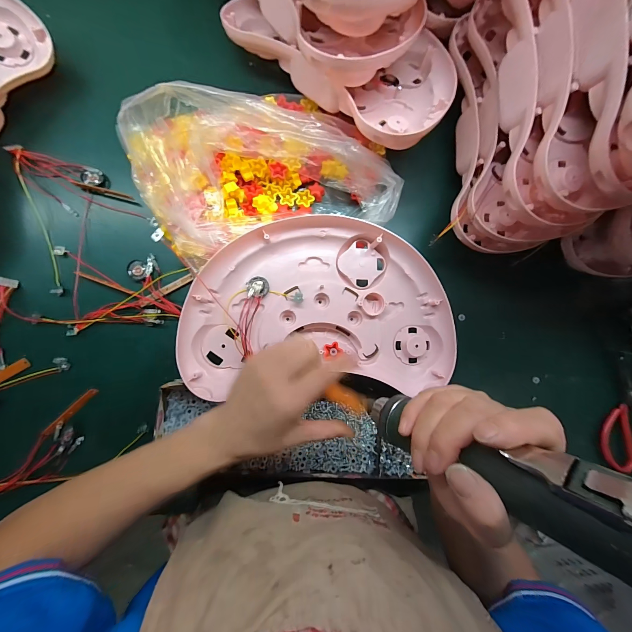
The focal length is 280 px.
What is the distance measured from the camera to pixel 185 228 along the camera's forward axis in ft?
1.16

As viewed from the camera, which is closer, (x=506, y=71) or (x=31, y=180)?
(x=506, y=71)

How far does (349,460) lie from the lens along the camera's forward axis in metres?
0.37

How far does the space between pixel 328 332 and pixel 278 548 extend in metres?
0.25

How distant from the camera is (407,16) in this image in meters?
0.38

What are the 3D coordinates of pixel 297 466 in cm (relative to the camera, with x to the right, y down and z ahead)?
(-2.3, 19.4, 36.0)

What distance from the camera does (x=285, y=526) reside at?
0.758ft

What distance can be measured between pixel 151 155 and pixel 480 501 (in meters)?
0.41

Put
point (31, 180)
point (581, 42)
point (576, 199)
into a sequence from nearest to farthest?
1. point (581, 42)
2. point (576, 199)
3. point (31, 180)

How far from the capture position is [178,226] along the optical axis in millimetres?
348

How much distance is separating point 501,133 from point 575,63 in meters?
0.08

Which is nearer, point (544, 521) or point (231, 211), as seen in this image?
point (544, 521)

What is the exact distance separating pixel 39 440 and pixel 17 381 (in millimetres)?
84

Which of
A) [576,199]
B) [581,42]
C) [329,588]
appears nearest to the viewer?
[329,588]

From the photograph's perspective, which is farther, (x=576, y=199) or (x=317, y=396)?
(x=576, y=199)

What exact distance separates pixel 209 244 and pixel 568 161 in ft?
1.42

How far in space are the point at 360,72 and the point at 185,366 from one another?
15.83 inches

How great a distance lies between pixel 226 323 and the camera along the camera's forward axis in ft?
1.19

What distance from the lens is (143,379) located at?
0.38 m

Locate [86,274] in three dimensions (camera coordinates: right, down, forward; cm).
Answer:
(-30.9, -5.5, 37.5)

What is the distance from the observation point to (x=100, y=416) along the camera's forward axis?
0.38m

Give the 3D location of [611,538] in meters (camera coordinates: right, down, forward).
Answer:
(0.126, 0.095, 0.118)

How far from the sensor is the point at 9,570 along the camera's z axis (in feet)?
0.67
